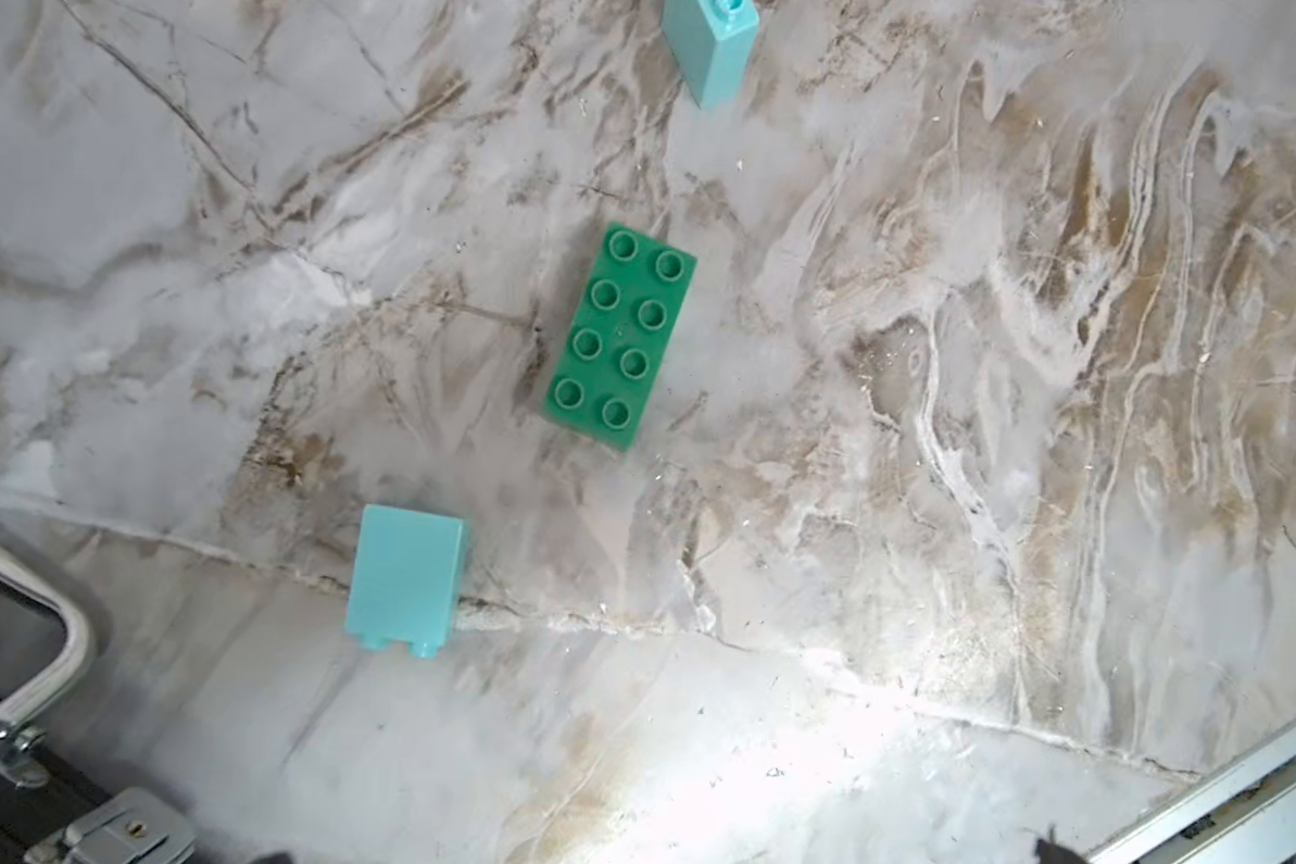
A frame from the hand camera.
how long is the small dark green brick located at 614,347 6.4 centimeters
width of the small dark green brick located at 614,347? 3.1 centimeters
